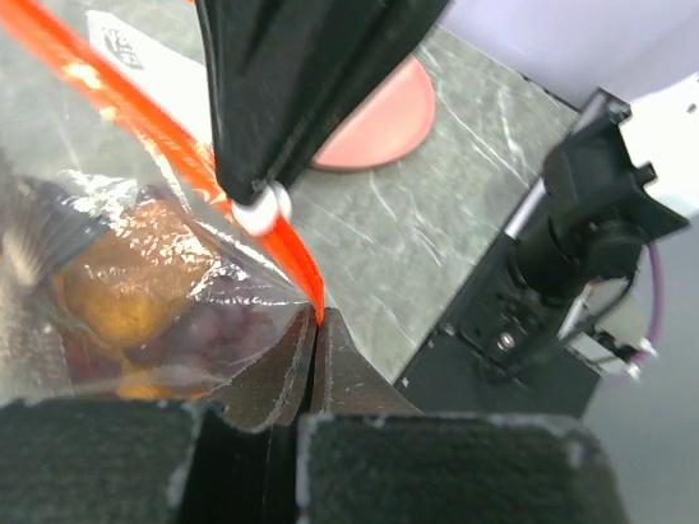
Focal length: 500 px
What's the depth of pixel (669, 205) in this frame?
Looking through the camera, pixel (669, 205) is about 289 millimeters away.
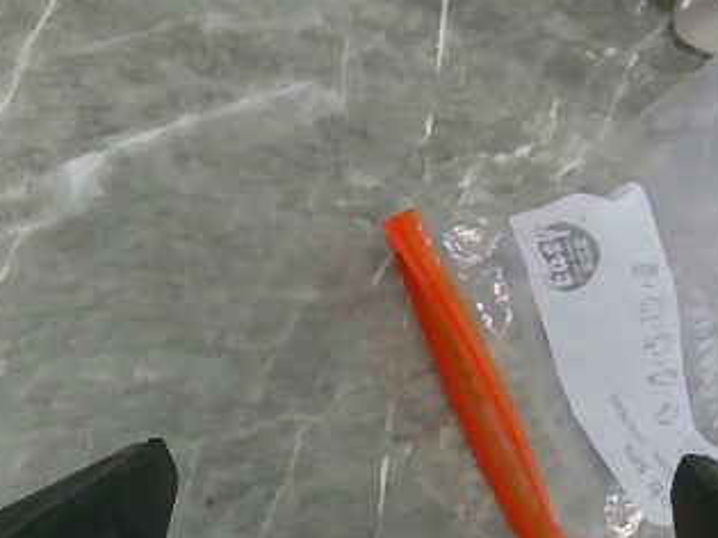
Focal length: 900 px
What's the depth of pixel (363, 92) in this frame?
Looking through the camera, pixel (363, 92) is about 320 millimeters away.
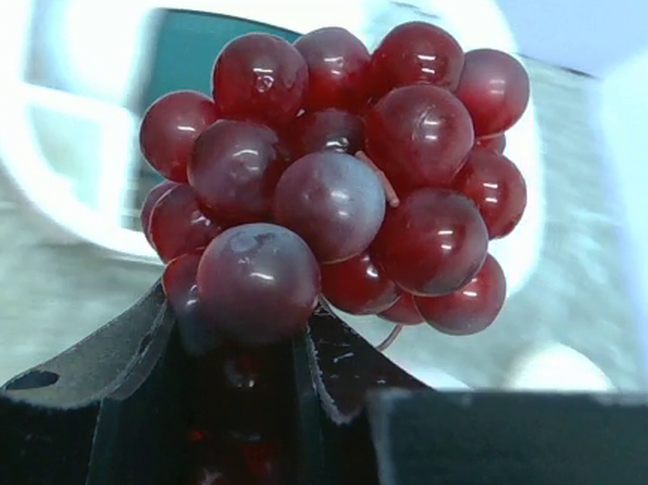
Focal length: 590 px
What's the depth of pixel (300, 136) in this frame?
Looking through the camera, pixel (300, 136) is about 127 millimeters away.
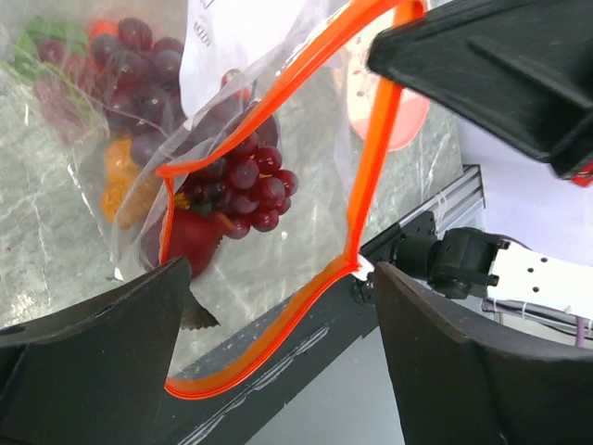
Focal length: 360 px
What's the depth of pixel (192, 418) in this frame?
Looking through the camera, pixel (192, 418) is about 360 millimeters away.
